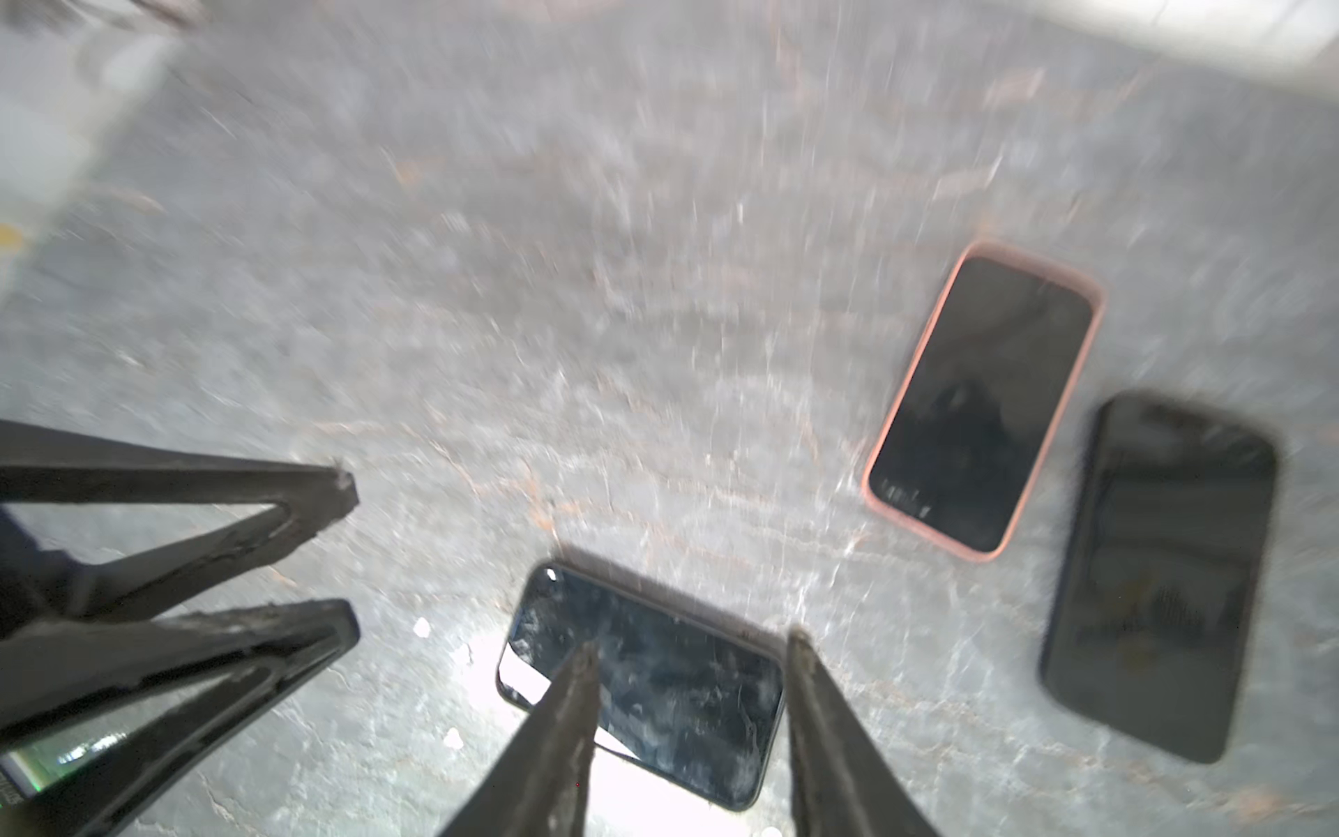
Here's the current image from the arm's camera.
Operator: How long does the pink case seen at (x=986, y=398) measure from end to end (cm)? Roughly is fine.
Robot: Approx. 15cm.
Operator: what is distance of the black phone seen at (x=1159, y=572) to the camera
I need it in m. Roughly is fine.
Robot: Approx. 0.22m.
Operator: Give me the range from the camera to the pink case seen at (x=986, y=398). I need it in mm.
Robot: Approx. 252mm.
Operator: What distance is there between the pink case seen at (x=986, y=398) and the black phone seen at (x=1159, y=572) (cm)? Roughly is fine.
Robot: Approx. 11cm.
